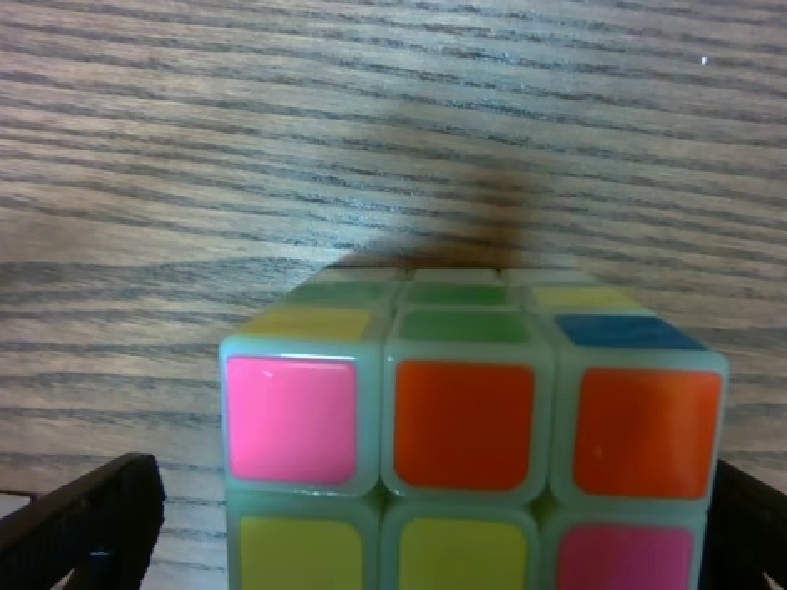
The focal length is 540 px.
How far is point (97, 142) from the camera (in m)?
0.113
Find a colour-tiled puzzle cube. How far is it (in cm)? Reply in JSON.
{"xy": [472, 411], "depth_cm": 5.9}
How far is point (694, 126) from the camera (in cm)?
10.5
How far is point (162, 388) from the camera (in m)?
0.121
